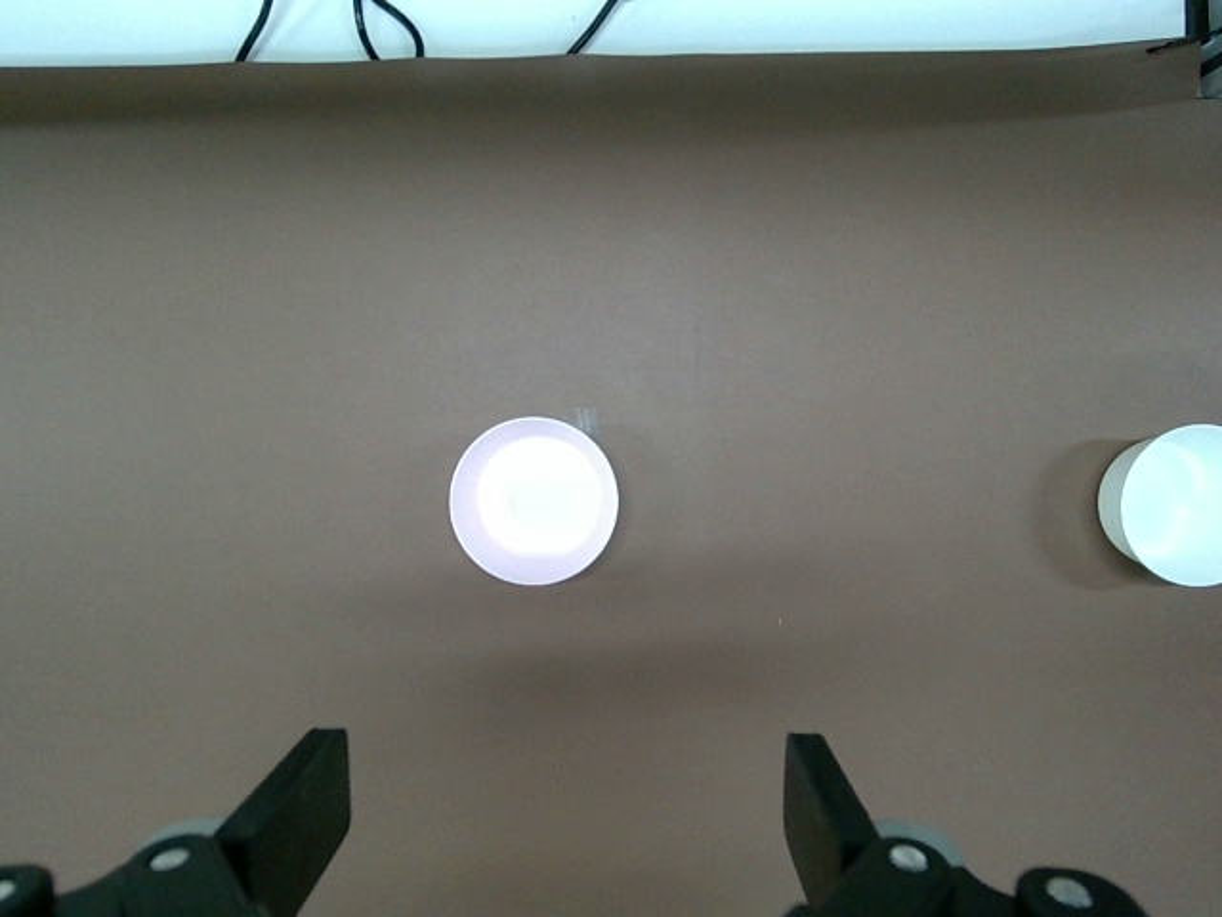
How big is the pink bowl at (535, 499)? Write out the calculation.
Physical size ≈ 12.8 cm
Edge pixels: (449, 501), (619, 501)
Apparent size = 619 - 449 = 170 px
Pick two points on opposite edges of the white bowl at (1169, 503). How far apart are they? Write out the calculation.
Physical size ≈ 10.2 cm
Edge pixels: (1158, 436), (1158, 575)
Apparent size = 575 - 436 = 139 px
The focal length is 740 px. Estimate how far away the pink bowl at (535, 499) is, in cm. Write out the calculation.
Distance from the camera = focal length × physical size / apparent size = 740 × 12.8 / 170 = 55.7 cm
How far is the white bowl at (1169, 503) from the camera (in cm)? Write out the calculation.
Distance from the camera = focal length × physical size / apparent size = 740 × 10.2 / 139 = 54.3 cm
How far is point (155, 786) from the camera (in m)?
0.571
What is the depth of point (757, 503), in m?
0.571
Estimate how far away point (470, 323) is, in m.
0.565
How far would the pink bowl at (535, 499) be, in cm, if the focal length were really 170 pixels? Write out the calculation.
Distance from the camera = focal length × physical size / apparent size = 170 × 12.8 / 170 = 12.8 cm
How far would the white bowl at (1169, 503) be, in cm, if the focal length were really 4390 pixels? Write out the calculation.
Distance from the camera = focal length × physical size / apparent size = 4390 × 10.2 / 139 = 322.1 cm
